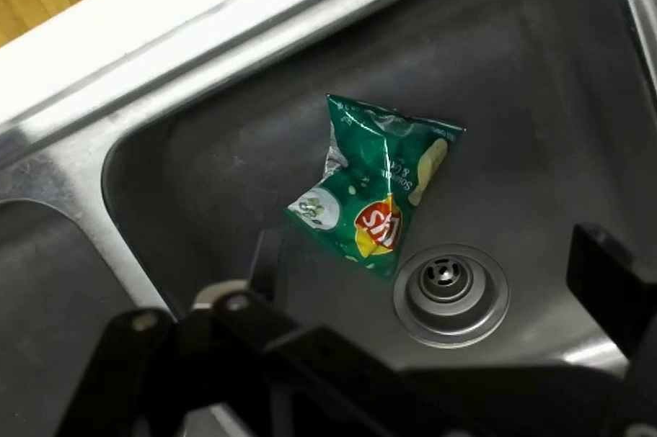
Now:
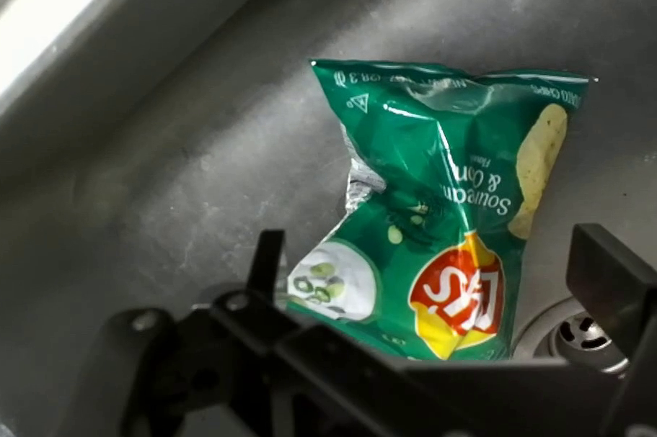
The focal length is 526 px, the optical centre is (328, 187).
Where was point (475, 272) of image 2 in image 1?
[388, 215]
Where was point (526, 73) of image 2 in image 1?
[431, 119]
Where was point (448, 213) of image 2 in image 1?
[380, 183]
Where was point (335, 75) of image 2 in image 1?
[338, 103]
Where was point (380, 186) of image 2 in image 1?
[345, 164]
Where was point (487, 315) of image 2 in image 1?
[389, 239]
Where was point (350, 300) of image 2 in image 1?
[325, 217]
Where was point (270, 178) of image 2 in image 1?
[279, 149]
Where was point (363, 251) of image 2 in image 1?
[335, 195]
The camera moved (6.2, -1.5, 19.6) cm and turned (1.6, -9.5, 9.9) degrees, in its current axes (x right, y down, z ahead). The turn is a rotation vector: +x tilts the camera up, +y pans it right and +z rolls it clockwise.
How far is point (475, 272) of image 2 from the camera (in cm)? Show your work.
Same point in image 1: (388, 215)
Lens distortion: small
Corrected for the turn = (388, 215) rotated by (-1.6, 9.5, -9.9) degrees = (484, 212)
Disparity in y = 212 - 272 = -60 px
Pixels from centre = 212 - 187 = 25 px
Depth = (focal length × move down - pixels from centre × move ahead) / disparity = (526 × (-1.5) - 25 × 19.6) / (-60) = (-789 - 490) / (-60) = -1279 / (-60) = 21.3 cm
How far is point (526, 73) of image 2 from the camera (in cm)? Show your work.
Same point in image 1: (431, 119)
Lens distortion: small
Corrected for the turn = (431, 119) rotated by (-1.6, 9.5, -9.9) degrees = (512, 106)
Disparity in y = 106 - 73 = 33 px
Pixels from centre = 106 - 187 = -81 px
Depth = (focal length × move down - pixels from centre × move ahead) / disparity = (526 × (-1.5) - (-81) × 19.6) / 33 = (-789 - (-1587.6)) / 33 = 798.6 / 33 = 24.2 cm
